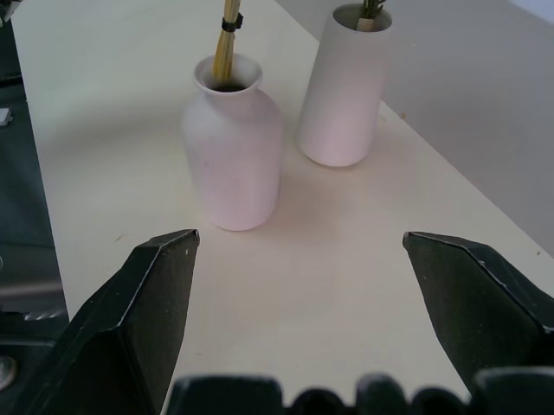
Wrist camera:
**How far back from the lens is the tall vase near (341,86), in centimetres? No need to be exact.**
30 cm

**Compared to point (469,277), how much farther from the lens is point (233,67), in centimetres? No need to be exact.**
16 cm

**I need to know: is point (357,56) nearer the camera than point (512,342) is? Yes or no?**
No

